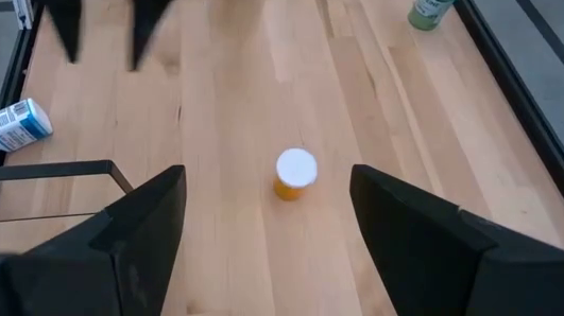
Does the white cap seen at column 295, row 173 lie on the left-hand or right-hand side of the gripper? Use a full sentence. To bring the tool in line with the white cap seen at column 295, row 173, nudge it right.
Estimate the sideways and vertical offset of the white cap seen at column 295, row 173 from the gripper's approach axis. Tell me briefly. The gripper should go 2.1 in right and 5.0 in down.
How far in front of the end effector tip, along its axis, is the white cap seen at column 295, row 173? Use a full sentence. Counting only the direction the gripper points, the white cap seen at column 295, row 173 is ahead of the jaw tips by 9.2 in.
